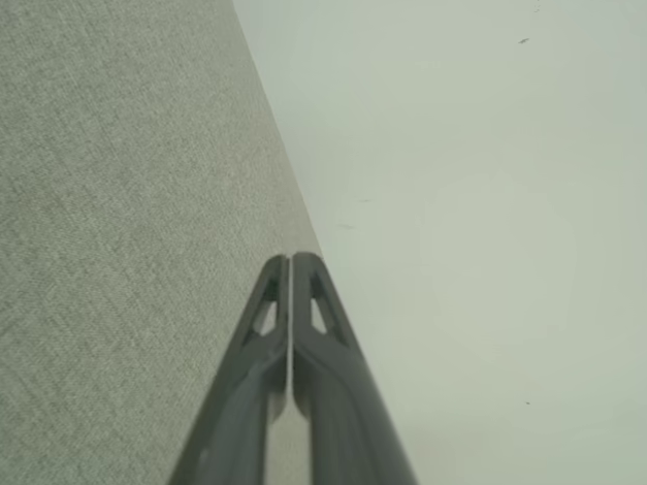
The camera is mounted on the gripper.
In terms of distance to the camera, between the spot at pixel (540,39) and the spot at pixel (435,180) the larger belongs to the spot at pixel (435,180).
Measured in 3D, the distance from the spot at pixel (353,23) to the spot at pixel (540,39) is 19.2 cm.
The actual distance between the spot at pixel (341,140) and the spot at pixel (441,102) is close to 11.9 cm.
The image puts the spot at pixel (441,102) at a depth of 57.8 cm.
